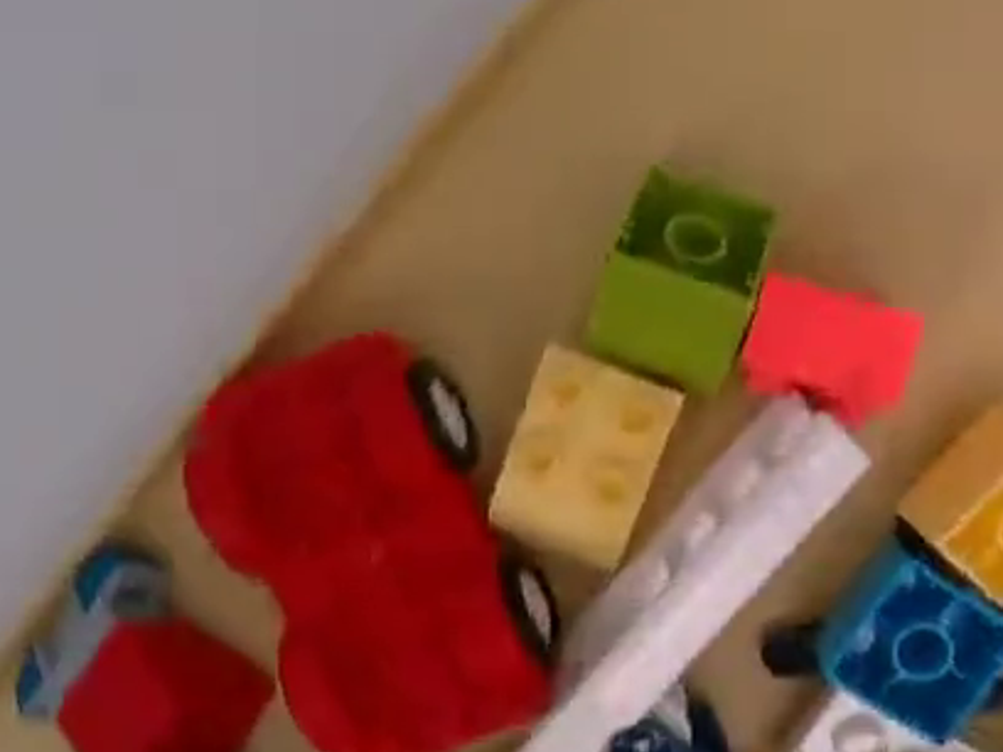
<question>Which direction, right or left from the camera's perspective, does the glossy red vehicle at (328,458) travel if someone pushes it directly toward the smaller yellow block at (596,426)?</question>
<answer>right</answer>
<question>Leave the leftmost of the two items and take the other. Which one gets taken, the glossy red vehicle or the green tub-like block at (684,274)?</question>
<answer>the green tub-like block</answer>
